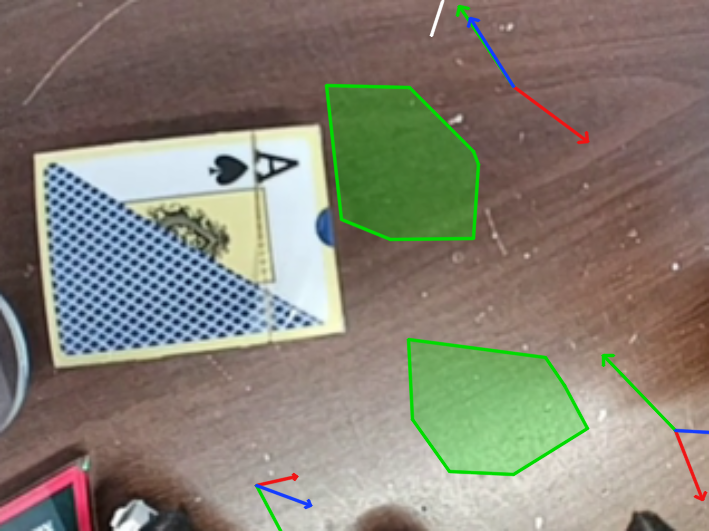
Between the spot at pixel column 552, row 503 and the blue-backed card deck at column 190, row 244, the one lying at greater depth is the spot at pixel column 552, row 503.
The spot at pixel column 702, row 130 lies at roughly 24.5 cm from the camera.
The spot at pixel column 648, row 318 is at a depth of 23.4 cm.
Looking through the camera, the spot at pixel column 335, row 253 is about 20.7 cm away.
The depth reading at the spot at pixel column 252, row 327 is 18.1 cm.
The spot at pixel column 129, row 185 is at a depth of 17.4 cm.
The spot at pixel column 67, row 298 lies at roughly 16.9 cm from the camera.
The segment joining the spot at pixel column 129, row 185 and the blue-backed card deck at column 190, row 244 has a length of 2.6 cm.
